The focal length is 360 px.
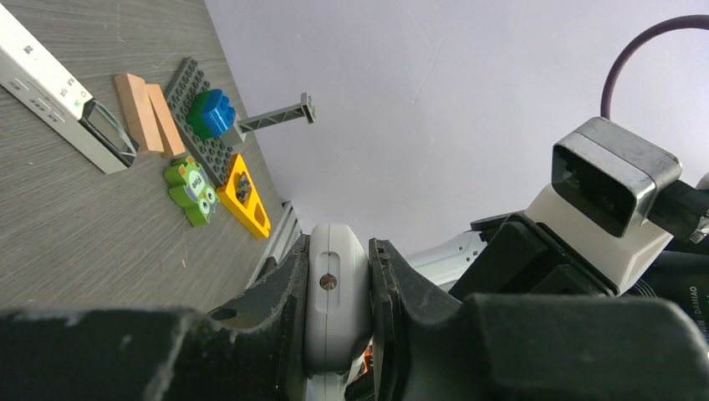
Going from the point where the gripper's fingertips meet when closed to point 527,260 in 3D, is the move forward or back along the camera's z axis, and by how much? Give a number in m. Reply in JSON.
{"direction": "forward", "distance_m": 0.024}

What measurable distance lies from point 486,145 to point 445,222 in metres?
0.184

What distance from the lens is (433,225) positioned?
2.600 ft

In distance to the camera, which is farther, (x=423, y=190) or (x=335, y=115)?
(x=423, y=190)

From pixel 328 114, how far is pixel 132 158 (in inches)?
17.60

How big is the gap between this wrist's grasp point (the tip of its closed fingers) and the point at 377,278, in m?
0.048

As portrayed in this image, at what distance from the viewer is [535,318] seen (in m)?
0.034

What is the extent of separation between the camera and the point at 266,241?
1.963 feet

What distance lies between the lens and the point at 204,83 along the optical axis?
49.3 centimetres

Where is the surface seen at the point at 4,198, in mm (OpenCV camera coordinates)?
(-211, -2, 216)

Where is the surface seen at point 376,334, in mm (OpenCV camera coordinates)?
(6, 37, 101)

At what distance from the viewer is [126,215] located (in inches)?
12.14

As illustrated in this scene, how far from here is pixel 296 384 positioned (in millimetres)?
84

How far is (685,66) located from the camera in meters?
0.659

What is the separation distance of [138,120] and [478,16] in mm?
576

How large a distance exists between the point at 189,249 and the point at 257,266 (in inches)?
6.61

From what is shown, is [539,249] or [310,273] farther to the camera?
[539,249]

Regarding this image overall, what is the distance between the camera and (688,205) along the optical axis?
0.134 meters

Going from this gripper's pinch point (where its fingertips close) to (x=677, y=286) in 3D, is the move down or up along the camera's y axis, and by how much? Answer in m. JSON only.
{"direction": "down", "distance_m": 0.027}

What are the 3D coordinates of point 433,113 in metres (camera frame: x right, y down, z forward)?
(0.153, -0.171, 0.700)

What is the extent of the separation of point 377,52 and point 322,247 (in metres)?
0.618

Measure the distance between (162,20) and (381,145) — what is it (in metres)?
0.421

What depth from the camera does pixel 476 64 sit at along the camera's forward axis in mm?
666

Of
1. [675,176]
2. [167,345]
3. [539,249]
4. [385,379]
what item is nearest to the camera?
[167,345]

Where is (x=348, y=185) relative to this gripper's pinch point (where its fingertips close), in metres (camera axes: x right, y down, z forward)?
(-0.010, -0.051, 0.609)

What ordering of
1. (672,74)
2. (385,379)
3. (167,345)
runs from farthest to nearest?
(672,74) → (385,379) → (167,345)

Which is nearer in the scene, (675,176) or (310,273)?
(310,273)
